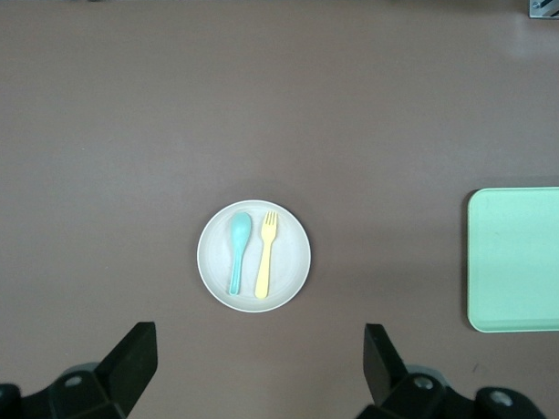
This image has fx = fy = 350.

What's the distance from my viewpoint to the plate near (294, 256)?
approximately 25.2 inches
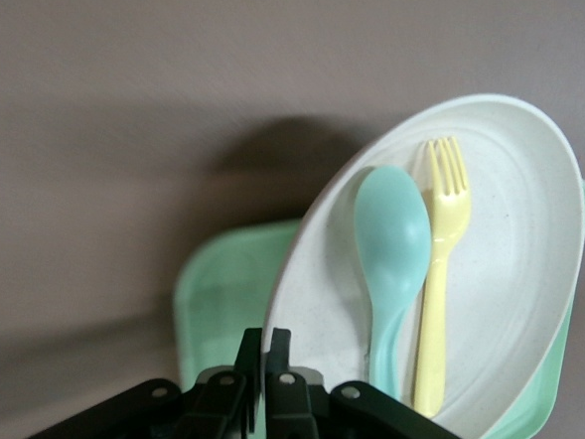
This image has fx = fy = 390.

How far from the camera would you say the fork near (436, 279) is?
approximately 8.0 inches
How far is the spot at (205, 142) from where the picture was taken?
approximately 6.9 inches
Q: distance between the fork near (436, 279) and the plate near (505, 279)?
approximately 2.4 inches
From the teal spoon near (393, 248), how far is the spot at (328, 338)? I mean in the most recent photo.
approximately 2.1 inches
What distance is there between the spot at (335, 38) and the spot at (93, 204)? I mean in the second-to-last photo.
approximately 21.0 inches
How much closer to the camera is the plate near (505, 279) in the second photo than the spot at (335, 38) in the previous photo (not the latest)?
16.2 inches
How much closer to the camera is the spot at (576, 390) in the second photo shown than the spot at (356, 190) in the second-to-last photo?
8.4 inches
